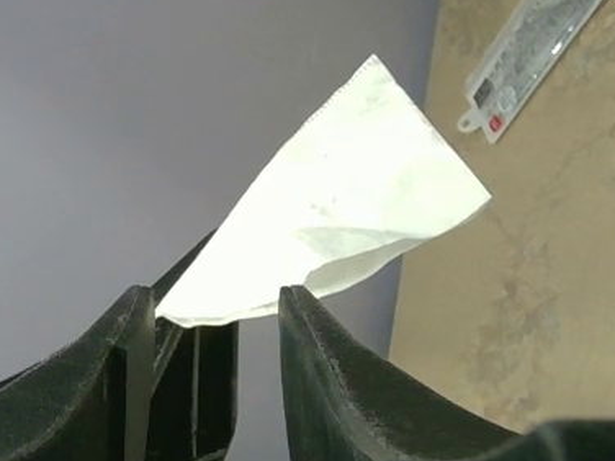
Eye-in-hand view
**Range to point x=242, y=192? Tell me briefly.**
Depth: 0.757 m.

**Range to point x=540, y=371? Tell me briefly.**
Depth: 0.591 m.

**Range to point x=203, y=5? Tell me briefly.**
Depth: 0.720 m.

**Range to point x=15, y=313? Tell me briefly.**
Depth: 0.691 m.

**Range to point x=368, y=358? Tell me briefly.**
Depth: 0.103 m.

